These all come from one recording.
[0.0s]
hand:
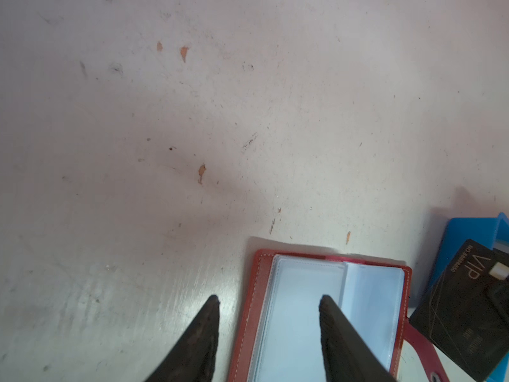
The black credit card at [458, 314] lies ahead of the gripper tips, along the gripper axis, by 4.7 cm.
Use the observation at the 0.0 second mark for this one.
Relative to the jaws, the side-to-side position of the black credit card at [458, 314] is 15.2 cm right.
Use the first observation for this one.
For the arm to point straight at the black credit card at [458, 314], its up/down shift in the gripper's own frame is 7.4 cm down.
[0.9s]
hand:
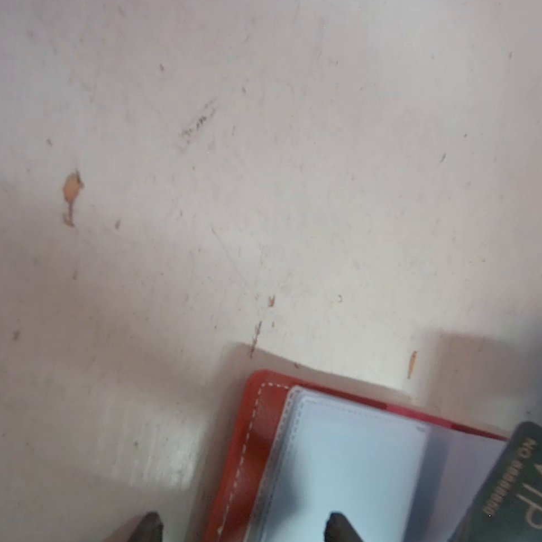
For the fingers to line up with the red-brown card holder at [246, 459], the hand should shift 0.2 cm right.
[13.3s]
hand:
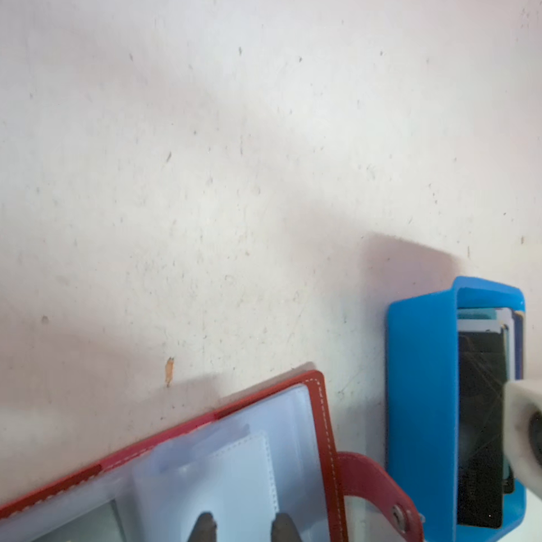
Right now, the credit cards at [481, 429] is 15.6 cm from the gripper tips.
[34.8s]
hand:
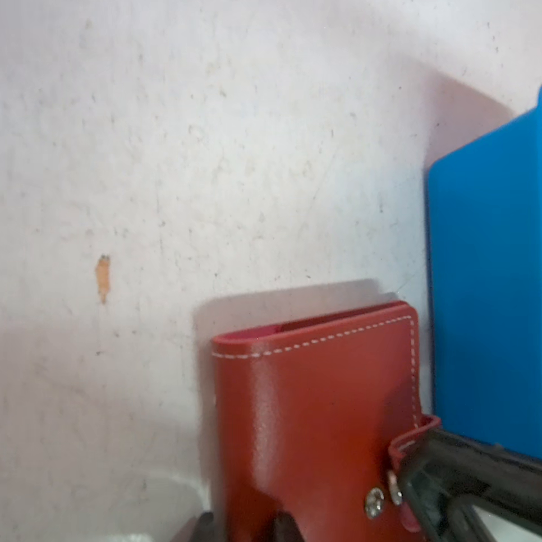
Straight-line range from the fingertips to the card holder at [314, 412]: 3.5 cm.
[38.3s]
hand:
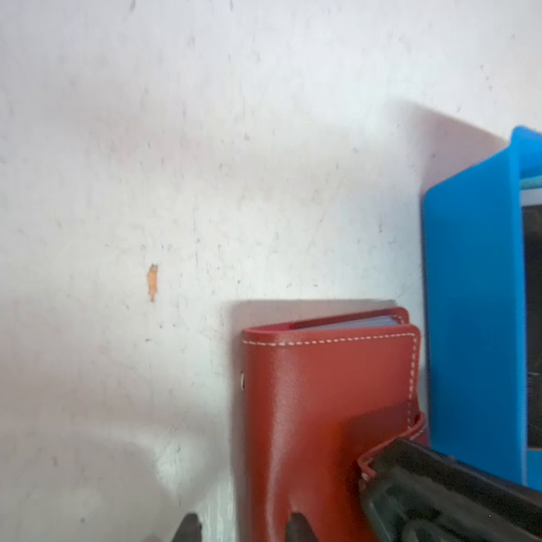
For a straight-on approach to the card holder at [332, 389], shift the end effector 2.9 cm right and 1.7 cm up.
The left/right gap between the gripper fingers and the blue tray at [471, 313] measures 9.0 cm right.
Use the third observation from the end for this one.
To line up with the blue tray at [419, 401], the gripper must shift right.
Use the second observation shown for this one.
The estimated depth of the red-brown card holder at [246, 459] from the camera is 10.3 cm.
